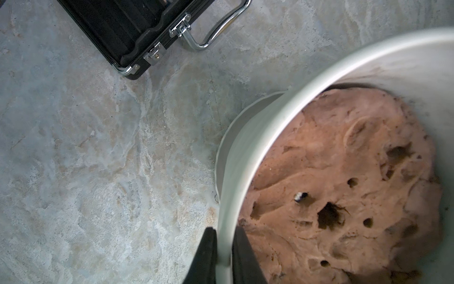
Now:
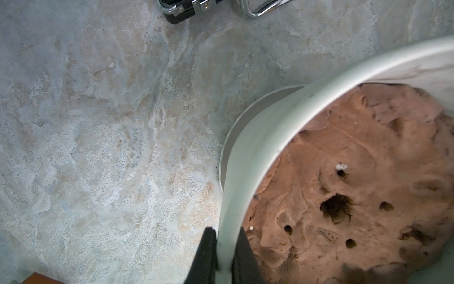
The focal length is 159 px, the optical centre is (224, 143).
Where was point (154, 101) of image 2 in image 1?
[138, 151]
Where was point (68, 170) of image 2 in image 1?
[80, 239]
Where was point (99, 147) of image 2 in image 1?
[101, 209]
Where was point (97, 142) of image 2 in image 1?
[98, 205]
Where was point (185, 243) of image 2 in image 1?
hidden
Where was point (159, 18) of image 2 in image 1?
[122, 78]
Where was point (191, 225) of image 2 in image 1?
hidden
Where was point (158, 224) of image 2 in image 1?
[175, 263]
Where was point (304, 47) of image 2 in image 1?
[257, 57]
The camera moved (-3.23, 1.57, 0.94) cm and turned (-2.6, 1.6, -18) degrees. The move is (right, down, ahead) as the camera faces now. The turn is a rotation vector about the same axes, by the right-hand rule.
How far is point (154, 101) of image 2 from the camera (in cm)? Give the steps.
In image 1: (138, 151)
Lens distortion: small
Without the rotation = (138, 151) rotated by (2.6, -1.6, 18) degrees = (135, 116)
Disparity in x = 135 - 154 = -19 px
Pixels from centre = 135 - 224 = -89 px
Depth = (focal length · move right - pixels from centre · move ahead) / disparity = (159 · (-3.23) - (-89) · 0.94) / (-19) = (-513.57 - (-83.66)) / (-19) = -429.91 / (-19) = 22.6 cm
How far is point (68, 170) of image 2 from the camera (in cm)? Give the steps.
In image 1: (80, 239)
Lens distortion: small, but non-square pixels can throw off triangulation
Depth by eye ≈ 24.8 cm
